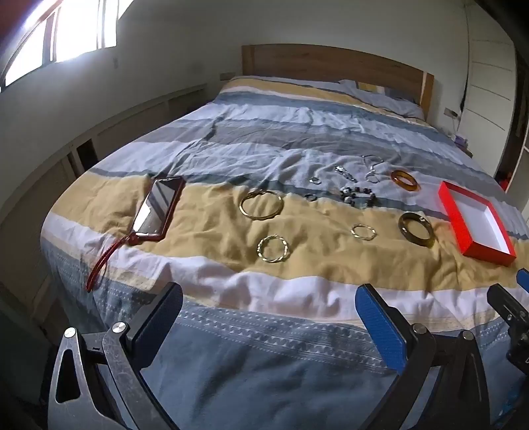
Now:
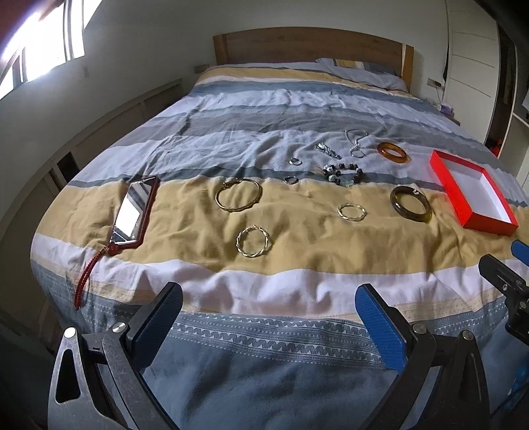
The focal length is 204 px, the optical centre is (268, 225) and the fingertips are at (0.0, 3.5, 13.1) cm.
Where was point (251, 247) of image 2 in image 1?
[271, 253]
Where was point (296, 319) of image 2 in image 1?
[307, 321]
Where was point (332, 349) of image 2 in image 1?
[338, 350]
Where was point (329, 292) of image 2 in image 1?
[338, 299]
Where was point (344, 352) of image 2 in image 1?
[348, 354]
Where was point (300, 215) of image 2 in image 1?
[317, 230]
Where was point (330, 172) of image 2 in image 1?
[346, 193]
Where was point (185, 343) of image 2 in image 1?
[205, 335]
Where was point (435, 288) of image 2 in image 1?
[432, 306]
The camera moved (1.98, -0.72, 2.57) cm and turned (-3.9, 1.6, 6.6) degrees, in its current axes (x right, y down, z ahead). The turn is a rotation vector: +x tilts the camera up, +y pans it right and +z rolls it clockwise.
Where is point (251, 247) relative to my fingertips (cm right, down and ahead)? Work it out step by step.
Match in image 1: (271, 253)
Lens distortion: small
Corrected for the turn = (271, 253) rotated by (3.9, -1.6, -6.6) degrees = (268, 239)
Shift in x = 268 − 251 = 17 px
Pixels from centre = 268 − 268 = 0 px
Depth = (focal length × move right − pixels from centre × move ahead) / shift = (204 × 1.98 − 0 × 2.57) / 17 = (403.92 − 0) / 17 = 403.92 / 17 = 23.8 cm
Right of the camera = (x − centre x) × depth / focal length = (251 − 268) × 23.8 / 204 = -2.0 cm
Down from the camera = (y − centre y) × depth / focal length = (247 − 225) × 23.8 / 204 = 2.6 cm
From the fingertips = (right, down, depth) − fingertips = (-2.0, 2.6, 23.8) − (0.0, 3.5, 13.1) = (-2.0, -0.9, 10.7) cm
Between the fingers? no
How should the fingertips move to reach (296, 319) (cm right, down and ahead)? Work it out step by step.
Match in image 1: (307, 321)
Lens distortion: small
Corrected for the turn = (307, 321) rotated by (3.9, -1.6, -6.6) degrees = (310, 300)
Shift in y = 300 − 319 = -19 px
Pixels from centre = 300 − 225 = 75 px
Depth = (focal length × move down − pixels from centre × move ahead) / shift = (204 × (-0.72) − 75 × 2.57) / (-19) = (-146.88 − 192.75) / (-19) = -339.63 / (-19) = 17.9 cm
Right of the camera ≈ 2.6 cm
Down from the camera ≈ 9.0 cm
From the fingertips = (right, down, depth) − fingertips = (2.6, 9.0, 17.9) − (0.0, 3.5, 13.1) = (2.6, 5.5, 4.8) cm
Between the fingers? no
